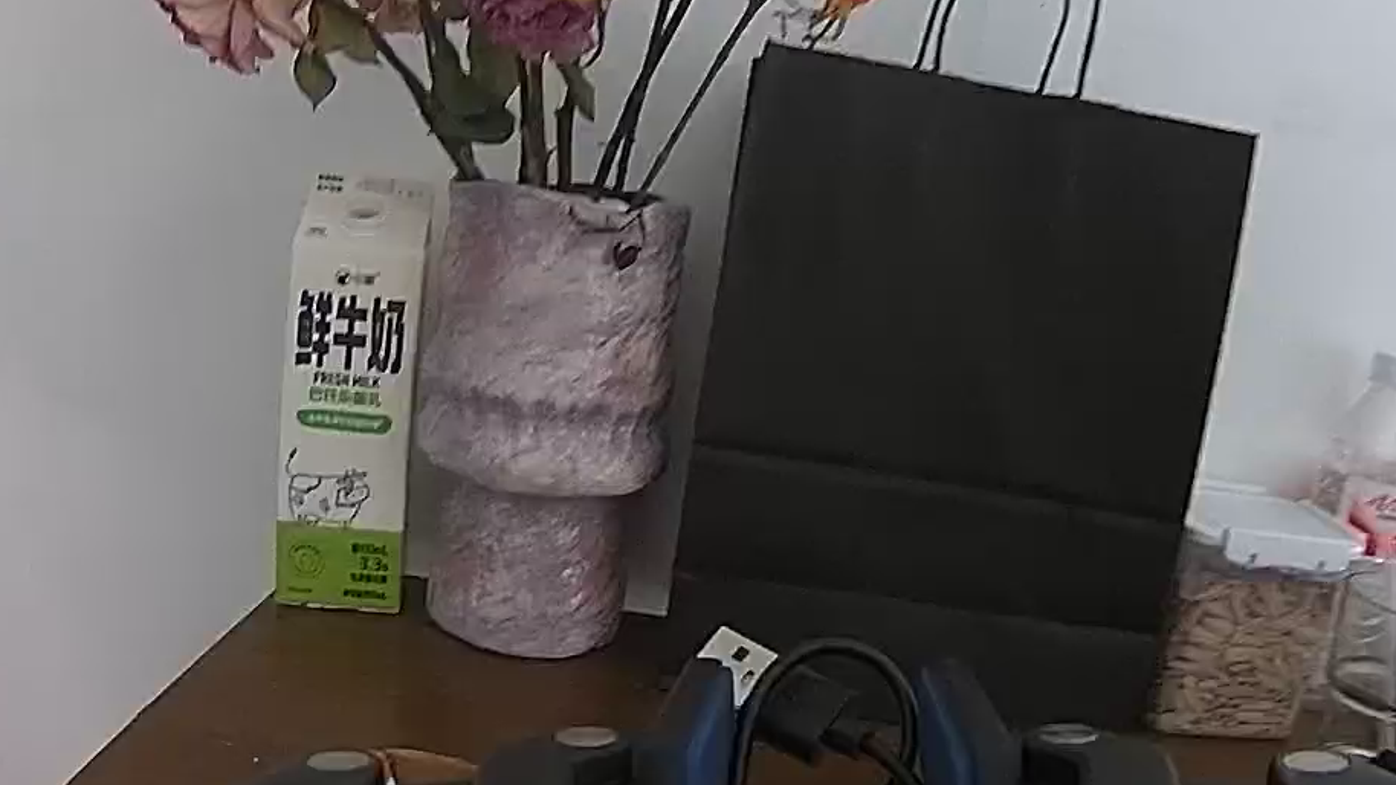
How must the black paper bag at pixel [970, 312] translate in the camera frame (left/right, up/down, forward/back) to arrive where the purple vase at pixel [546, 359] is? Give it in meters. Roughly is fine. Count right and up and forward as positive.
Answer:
(-0.20, -0.02, -0.02)
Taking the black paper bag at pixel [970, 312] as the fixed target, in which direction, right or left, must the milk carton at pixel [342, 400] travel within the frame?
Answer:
right
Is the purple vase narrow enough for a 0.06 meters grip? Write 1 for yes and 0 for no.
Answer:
0
